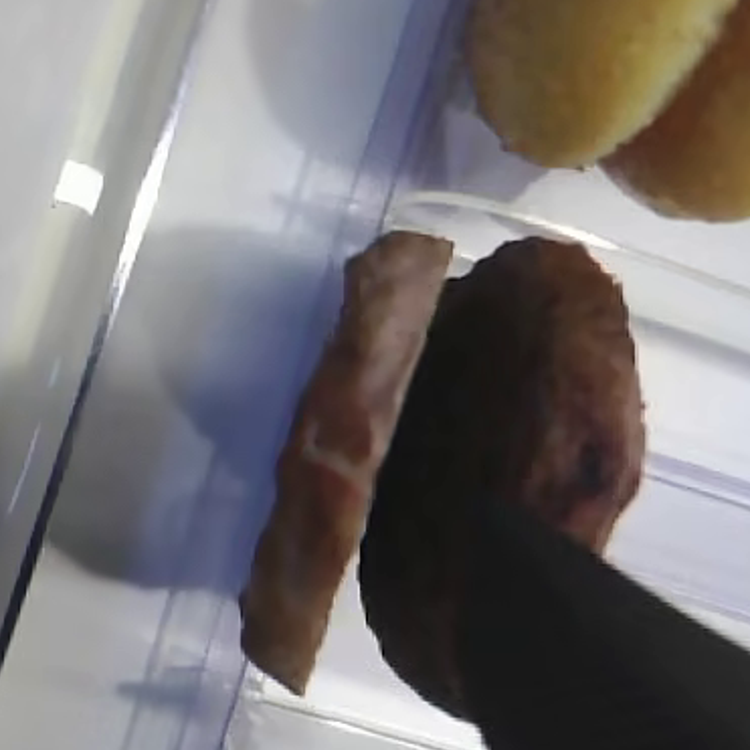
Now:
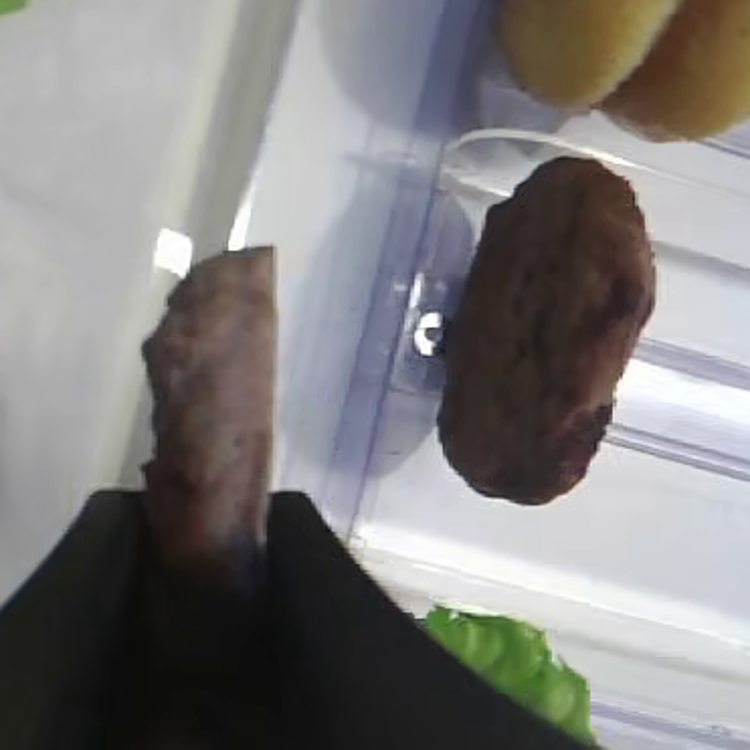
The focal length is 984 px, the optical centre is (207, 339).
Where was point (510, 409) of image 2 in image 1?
[442, 577]
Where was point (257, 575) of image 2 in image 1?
on the gripper
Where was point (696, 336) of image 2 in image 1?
[694, 439]
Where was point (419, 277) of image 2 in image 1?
hidden
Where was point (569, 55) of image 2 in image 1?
[551, 104]
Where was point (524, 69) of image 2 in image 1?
[494, 113]
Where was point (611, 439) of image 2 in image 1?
hidden
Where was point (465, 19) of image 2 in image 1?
[433, 29]
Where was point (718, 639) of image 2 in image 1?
out of view
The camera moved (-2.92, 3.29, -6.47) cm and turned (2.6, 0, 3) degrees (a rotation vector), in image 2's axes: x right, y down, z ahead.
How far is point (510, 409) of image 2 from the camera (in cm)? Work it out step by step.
In image 1: (442, 577)
Lens distortion: small
Corrected for the turn = (442, 577) rotated by (-2.6, 0, -3) degrees = (458, 612)
Disparity in y = 612 − 409 = 203 px
Pixels from centre = 612 − 339 = 273 px
Depth = (focal length × move down − pixels from centre × move ahead) / disparity = (984 × 3.29 − 273 × (-6.47)) / 203 = (3237.36 − (-1766.31)) / 203 = 5003.67 / 203 = 24.6 cm
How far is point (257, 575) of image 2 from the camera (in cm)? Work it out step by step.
In image 1: it moves with the camera, so can't triangulate
Depth ≈ 10.8 cm
